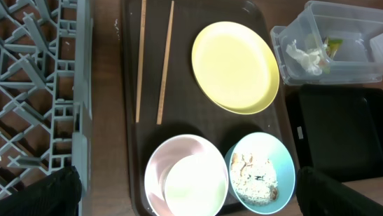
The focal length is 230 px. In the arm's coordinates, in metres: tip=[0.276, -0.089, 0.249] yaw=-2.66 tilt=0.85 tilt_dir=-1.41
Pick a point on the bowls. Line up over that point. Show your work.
Bowls: at (160, 166)
Going straight down, the gripper lands at: (123, 178)
Error right in the image ≈ 0.046 m
Error up in the image ≈ 0.017 m
Image right, in the arm's axes = (cos(yaw), sin(yaw)) = (cos(-2.66), sin(-2.66)) = (-0.886, -0.463)
Image up, in the arm's axes = (-sin(yaw), cos(yaw)) = (0.463, -0.886)
Move = error right × image right + error up × image up = 0.046 × (-0.886, -0.463) + 0.017 × (0.463, -0.886) = (-0.033, -0.036) m
Target = tip + move = (0.276, -0.089) + (-0.033, -0.036) = (0.243, -0.125) m
Length of the move = √((-0.033)² + (-0.036)²) = 0.049 m
Lined up already (within 0.02 m)? 0.049 ≥ 0.02, so no
